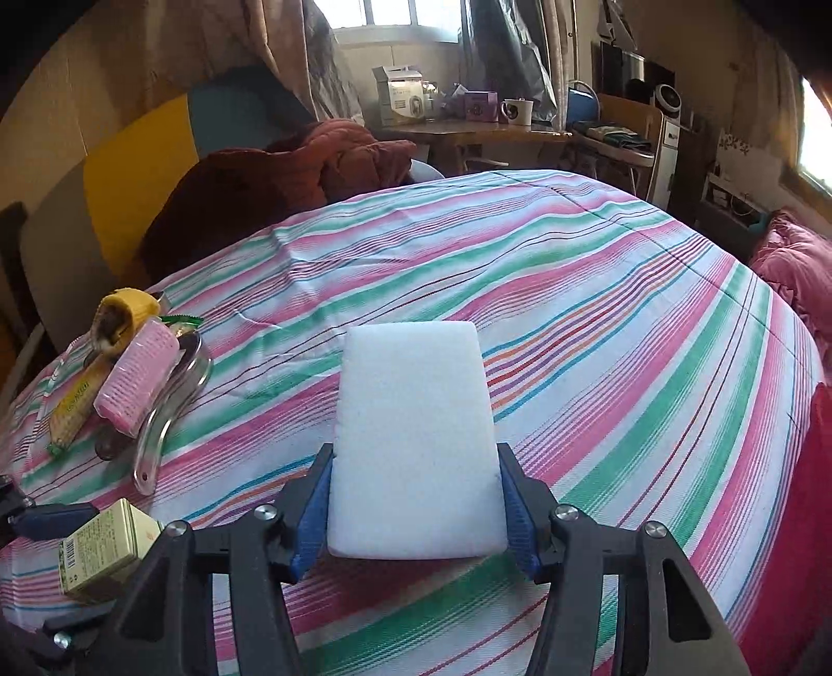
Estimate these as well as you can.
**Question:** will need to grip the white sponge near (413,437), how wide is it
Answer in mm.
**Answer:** 56 mm

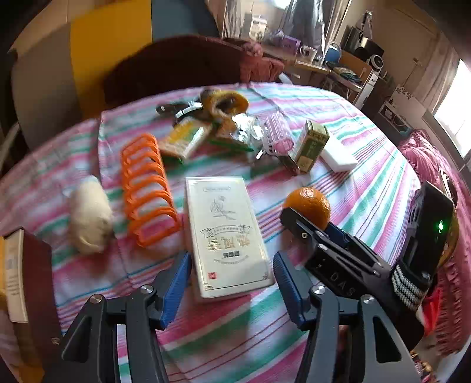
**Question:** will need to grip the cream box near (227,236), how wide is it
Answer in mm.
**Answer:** 47 mm

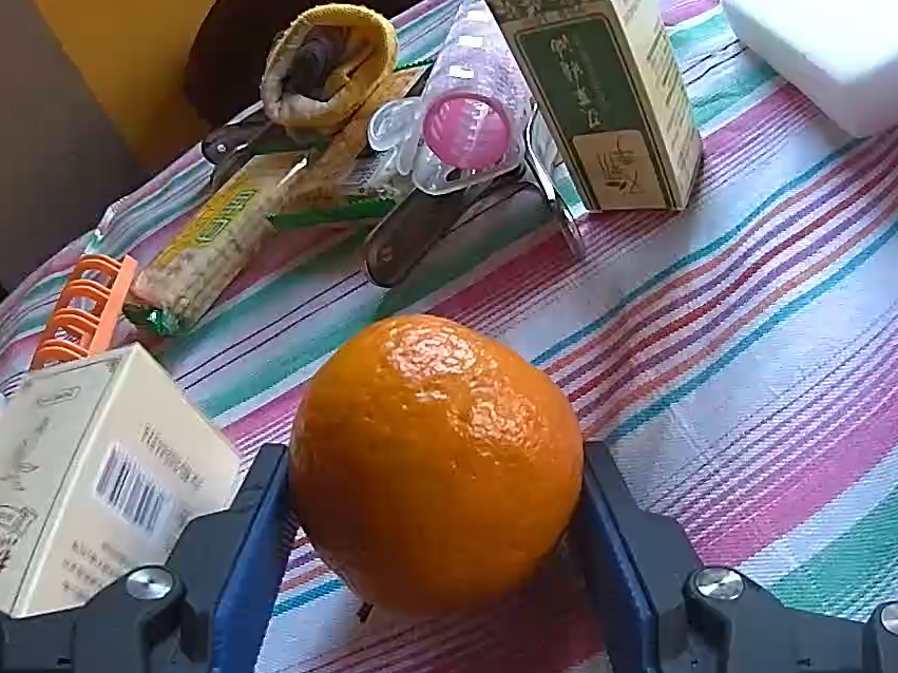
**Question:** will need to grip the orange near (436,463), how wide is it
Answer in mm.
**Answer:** 47 mm

